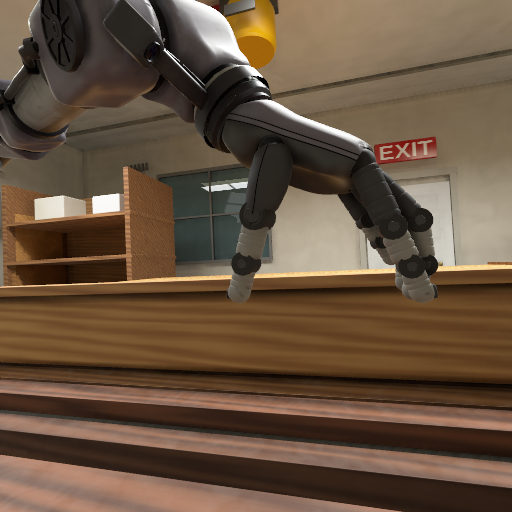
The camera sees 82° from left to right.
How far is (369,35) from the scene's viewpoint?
3.036 metres

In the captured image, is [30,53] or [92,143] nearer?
[30,53]

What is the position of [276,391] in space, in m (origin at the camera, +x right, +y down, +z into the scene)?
(0.063, 0.419, 0.906)

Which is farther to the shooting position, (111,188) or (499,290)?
(111,188)

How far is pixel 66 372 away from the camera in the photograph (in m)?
1.174

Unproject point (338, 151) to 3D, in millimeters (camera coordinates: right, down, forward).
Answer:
(50, -64, 179)

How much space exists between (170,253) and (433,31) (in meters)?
3.804

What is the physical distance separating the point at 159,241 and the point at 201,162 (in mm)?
2019

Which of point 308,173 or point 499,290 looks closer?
point 308,173

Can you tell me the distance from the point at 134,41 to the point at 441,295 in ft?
3.223

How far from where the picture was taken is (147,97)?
240mm

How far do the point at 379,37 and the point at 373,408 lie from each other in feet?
12.023

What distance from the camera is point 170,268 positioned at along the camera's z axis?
12.418 feet

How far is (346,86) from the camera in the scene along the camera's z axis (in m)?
3.905

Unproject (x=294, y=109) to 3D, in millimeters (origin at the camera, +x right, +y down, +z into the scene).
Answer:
(581, -2212, 4426)

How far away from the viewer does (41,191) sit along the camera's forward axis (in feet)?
15.568

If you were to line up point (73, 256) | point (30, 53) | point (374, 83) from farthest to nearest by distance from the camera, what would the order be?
1. point (73, 256)
2. point (374, 83)
3. point (30, 53)

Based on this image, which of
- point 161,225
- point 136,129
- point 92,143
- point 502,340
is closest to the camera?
point 502,340

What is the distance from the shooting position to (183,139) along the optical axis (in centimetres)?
508.0

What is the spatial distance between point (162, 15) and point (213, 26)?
0.041 meters

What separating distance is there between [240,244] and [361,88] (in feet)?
15.154

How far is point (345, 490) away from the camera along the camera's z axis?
0.652 metres

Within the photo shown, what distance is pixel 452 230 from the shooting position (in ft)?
13.066
